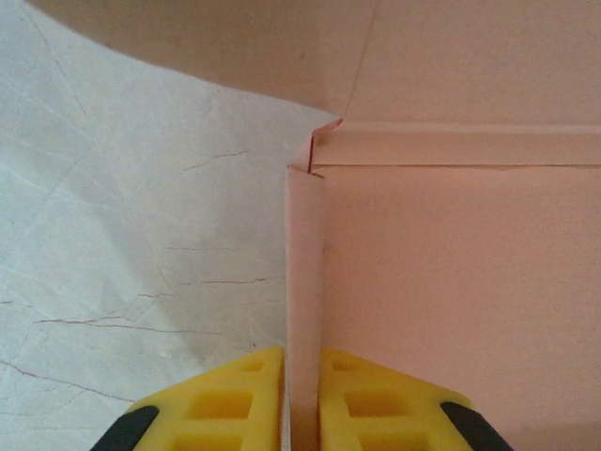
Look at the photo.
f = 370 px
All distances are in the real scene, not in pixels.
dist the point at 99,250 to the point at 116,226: 0.8 centimetres.
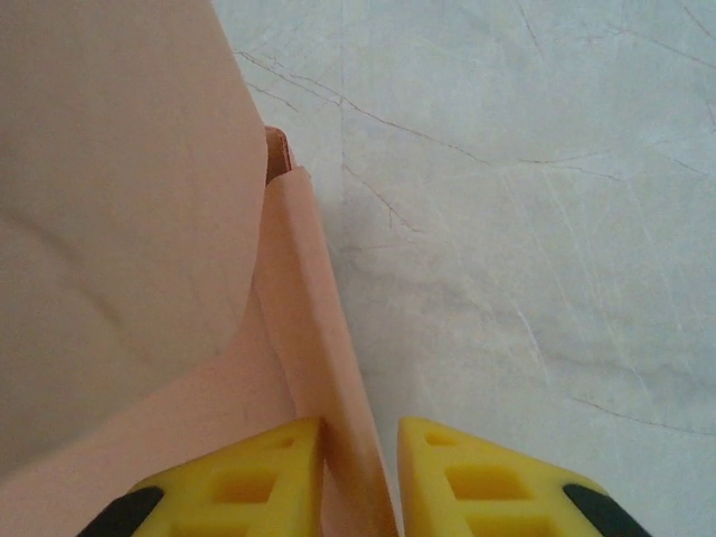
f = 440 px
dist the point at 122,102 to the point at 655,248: 15.3 centimetres.
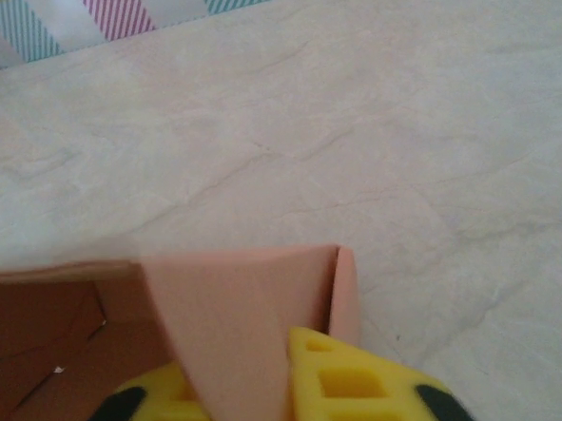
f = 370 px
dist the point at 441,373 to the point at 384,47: 25.9 centimetres.
